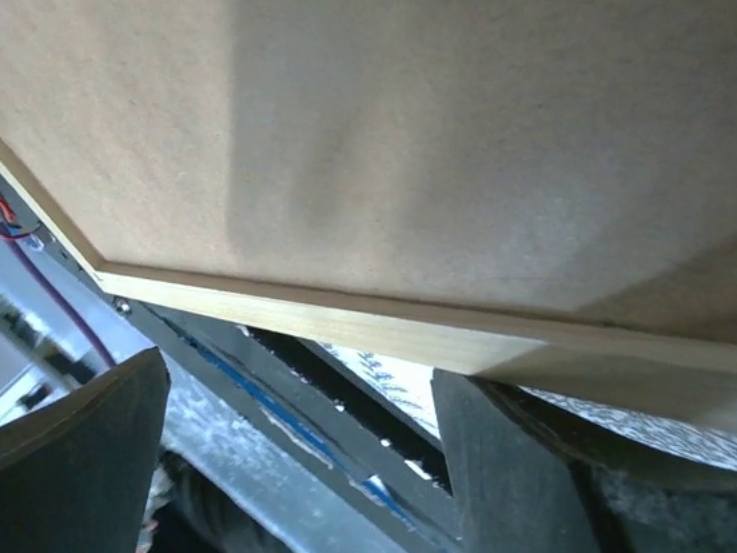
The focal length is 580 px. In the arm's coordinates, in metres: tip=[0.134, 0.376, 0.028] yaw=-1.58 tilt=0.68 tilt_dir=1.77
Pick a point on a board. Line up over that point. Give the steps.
Board: pixel (490, 168)
Where the gripper would land: (325, 325)
Error right in the image ≈ 0.025 m
Error up in the image ≈ 0.073 m
Image right, in the arm's axes = (cos(yaw), sin(yaw)) = (cos(-1.58), sin(-1.58)) = (-0.009, -1.000)
Image up, in the arm's axes = (-sin(yaw), cos(yaw)) = (1.000, -0.009)
Move = error right · image right + error up · image up = 0.025 · (-0.009, -1.000) + 0.073 · (1.000, -0.009) = (0.073, -0.026) m
New position = tip + move = (0.134, 0.376) + (0.073, -0.026) = (0.207, 0.350) m
Length of the move = √(0.073² + (-0.026)²) = 0.077 m
Lined up before moving (within 0.02 m)? 0.077 ≥ 0.02, so no
